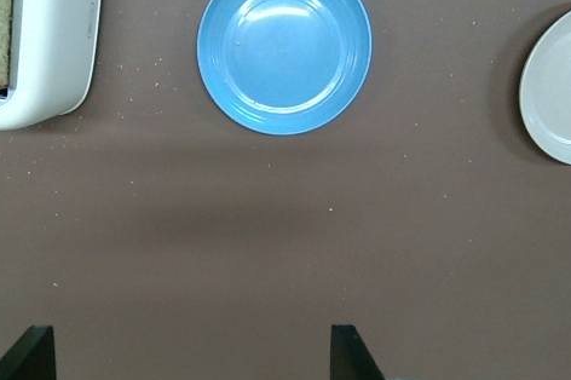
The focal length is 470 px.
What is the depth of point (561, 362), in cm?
65.7
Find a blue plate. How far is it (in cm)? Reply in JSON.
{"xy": [286, 26], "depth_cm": 54.3}
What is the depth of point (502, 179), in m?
0.593
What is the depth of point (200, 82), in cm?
56.5
